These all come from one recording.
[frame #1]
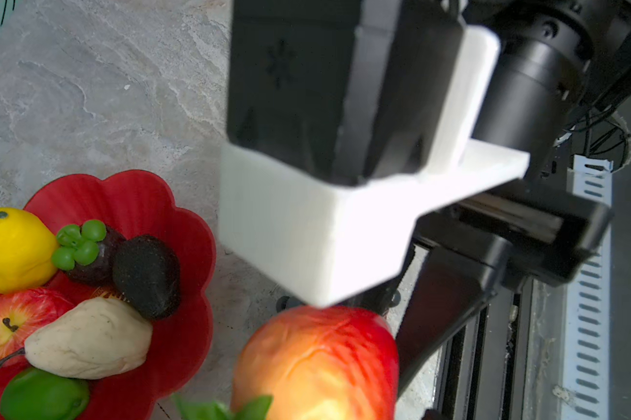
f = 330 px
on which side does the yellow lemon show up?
Left
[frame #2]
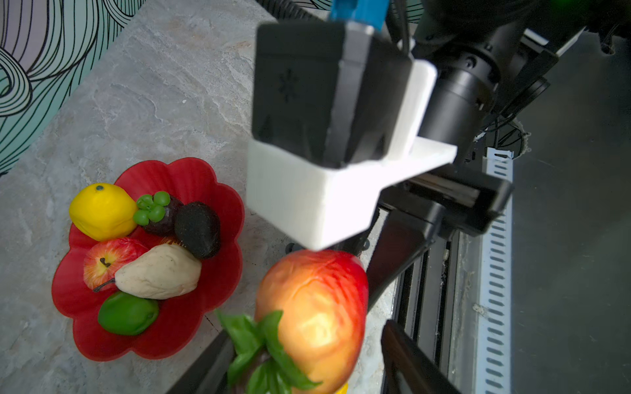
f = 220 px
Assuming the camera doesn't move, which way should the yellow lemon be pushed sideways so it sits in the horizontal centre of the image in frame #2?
Right
